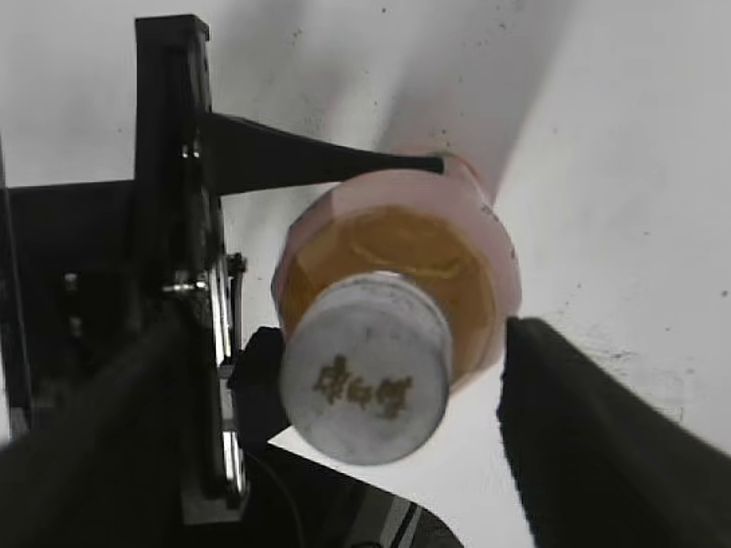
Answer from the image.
<question>Is the bottle within 3 centimetres of the axis the gripper points along?</question>
<answer>Yes.</answer>
<question>For the bottle at pixel <397, 291> to reach the location of the white cap at pixel <368, 363>, what distances along the camera's left/right, up/down and forward/back are needed? Report lengths in centimetres.</question>
<answer>Left: 0.6 centimetres, down: 1.2 centimetres, back: 0.9 centimetres.</answer>
